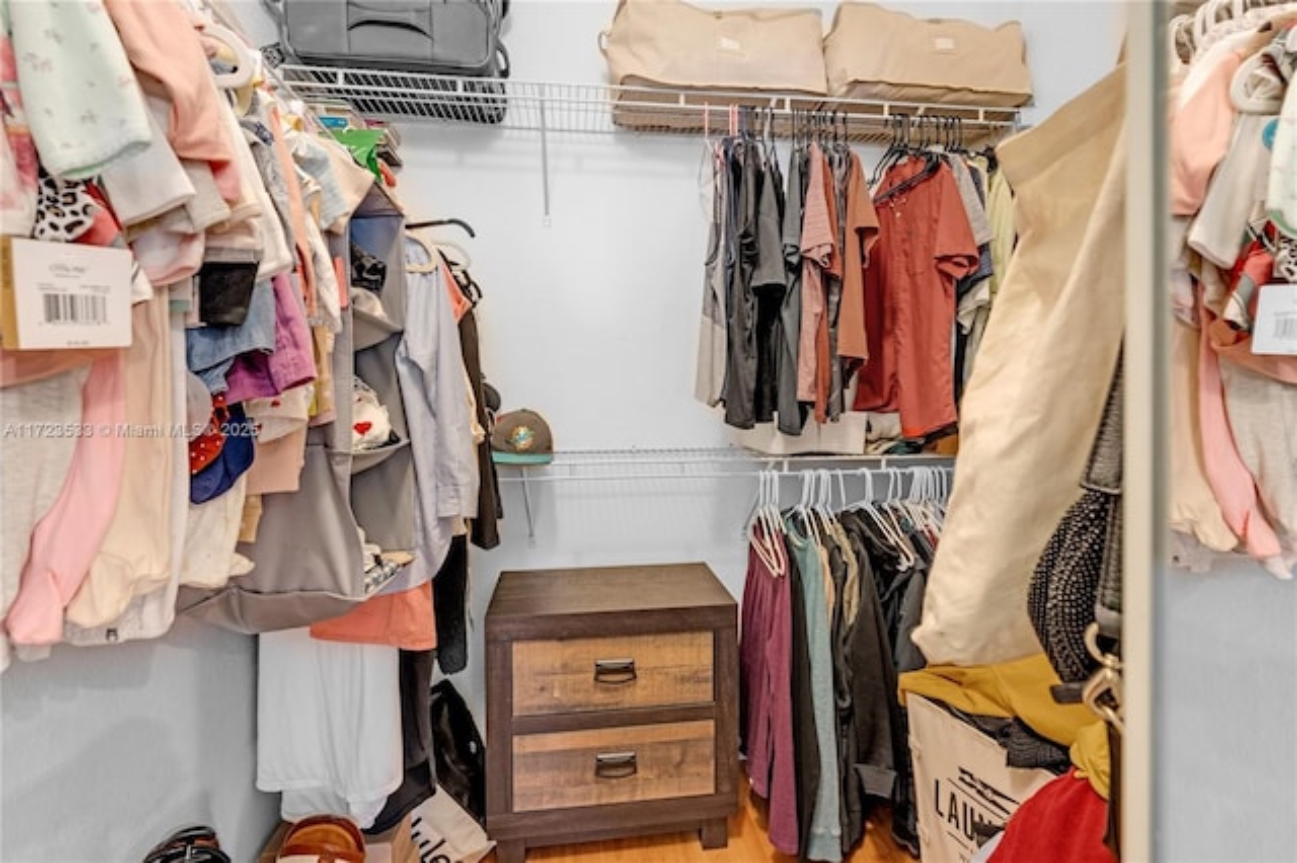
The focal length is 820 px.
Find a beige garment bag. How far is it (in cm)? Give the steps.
Location: (1032, 379)
Endpoints: (967, 663), (1113, 71)
Apparent span = √((1113 - 967)² + (663 - 71)²) = 610 px
Real span ≈ 84.6 cm
Depth = focal length · real span / apparent span = 820 · 84.6 / 610 = 113.7 cm
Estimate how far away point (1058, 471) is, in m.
1.117
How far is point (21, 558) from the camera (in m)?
1.203
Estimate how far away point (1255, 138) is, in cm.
125.4
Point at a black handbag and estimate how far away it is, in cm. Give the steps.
Location: (1085, 558)
Endpoints: (1060, 679), (1117, 359)
Apparent span = √((1117 - 1060)² + (679 - 359)²) = 325 px
Real span ≈ 42.6 cm
Depth = focal length · real span / apparent span = 820 · 42.6 / 325 = 107.5 cm
